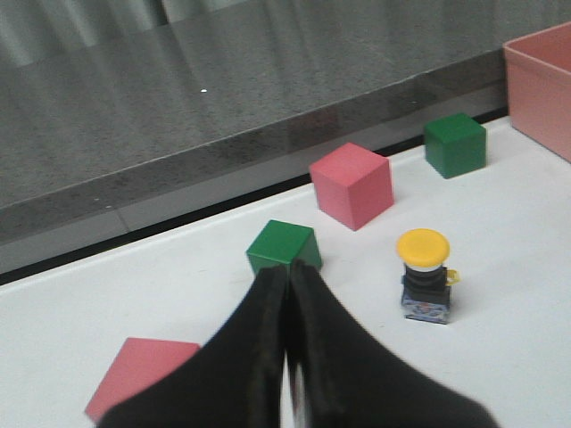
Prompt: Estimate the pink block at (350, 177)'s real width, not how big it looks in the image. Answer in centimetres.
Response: approximately 9.4 cm

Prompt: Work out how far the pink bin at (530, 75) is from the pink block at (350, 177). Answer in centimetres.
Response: approximately 23.0 cm

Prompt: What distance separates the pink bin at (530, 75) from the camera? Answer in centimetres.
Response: approximately 47.5 cm

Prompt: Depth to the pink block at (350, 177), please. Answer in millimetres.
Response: approximately 443 mm

